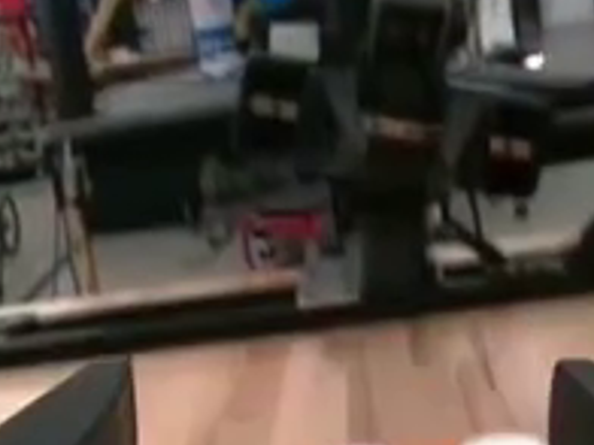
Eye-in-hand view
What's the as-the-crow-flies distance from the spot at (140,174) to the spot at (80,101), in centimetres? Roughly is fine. 11
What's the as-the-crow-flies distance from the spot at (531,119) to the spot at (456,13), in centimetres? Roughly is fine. 8
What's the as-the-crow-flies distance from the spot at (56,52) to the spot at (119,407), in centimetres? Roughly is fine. 104
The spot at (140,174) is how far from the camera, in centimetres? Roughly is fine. 114
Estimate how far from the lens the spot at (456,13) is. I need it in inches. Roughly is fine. 23
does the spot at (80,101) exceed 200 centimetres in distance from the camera No
